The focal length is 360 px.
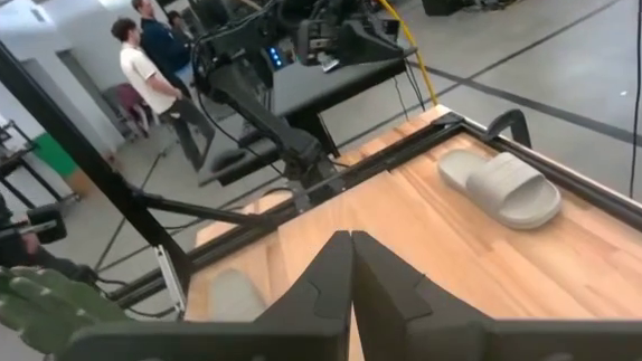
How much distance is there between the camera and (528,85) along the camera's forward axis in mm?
2501

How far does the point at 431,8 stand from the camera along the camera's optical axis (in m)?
4.66

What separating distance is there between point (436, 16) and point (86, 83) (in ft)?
14.62

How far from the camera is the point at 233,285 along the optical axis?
0.67 m

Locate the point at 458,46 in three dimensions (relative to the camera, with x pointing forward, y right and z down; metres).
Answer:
(3.607, 1.368, -1.341)

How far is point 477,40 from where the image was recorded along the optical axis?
137.68 inches

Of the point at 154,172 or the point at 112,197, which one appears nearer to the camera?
the point at 112,197

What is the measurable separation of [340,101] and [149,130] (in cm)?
453.2

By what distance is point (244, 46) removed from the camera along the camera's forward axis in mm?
637

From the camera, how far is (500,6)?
3.96 metres

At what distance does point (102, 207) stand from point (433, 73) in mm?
4142

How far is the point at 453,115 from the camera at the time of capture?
2.843ft

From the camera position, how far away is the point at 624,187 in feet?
5.01

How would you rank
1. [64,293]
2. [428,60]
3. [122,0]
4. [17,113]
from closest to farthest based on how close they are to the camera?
[64,293], [428,60], [122,0], [17,113]

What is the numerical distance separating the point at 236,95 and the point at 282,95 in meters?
0.41

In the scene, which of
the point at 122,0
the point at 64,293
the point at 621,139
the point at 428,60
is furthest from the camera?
the point at 122,0

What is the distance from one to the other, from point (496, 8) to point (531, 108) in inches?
91.99

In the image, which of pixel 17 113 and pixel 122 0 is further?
pixel 17 113

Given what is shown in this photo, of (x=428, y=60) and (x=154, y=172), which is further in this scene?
(x=154, y=172)

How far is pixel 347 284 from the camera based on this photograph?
0.07m

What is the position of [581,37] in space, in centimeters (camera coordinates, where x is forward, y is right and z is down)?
(271.3, 196.3, -108.1)

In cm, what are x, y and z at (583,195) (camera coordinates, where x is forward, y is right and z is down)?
(54.3, 39.5, 2.2)

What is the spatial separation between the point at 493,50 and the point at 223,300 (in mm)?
3330
